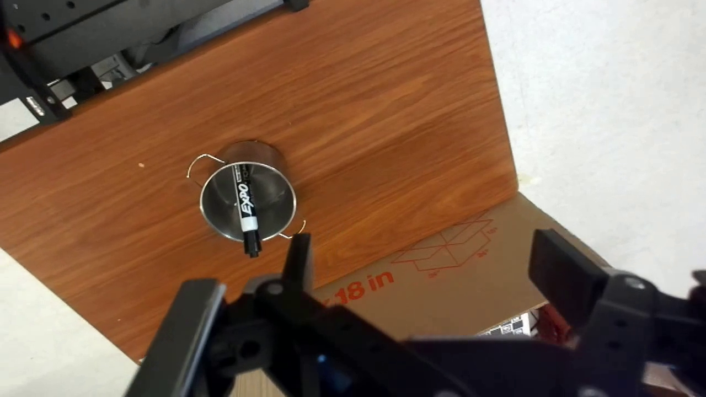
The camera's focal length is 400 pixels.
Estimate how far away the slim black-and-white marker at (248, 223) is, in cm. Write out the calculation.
Real size: about 9.6 cm
Edge pixels: (239, 164), (254, 257)
Apparent size = sqrt((254 - 239)^2 + (257 - 164)^2) = 94 px
Distance from the camera = focal length * real size / apparent size = 400 * 9.6 / 94 = 40.9 cm
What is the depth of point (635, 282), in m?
0.119
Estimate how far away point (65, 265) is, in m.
0.469
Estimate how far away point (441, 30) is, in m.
0.424
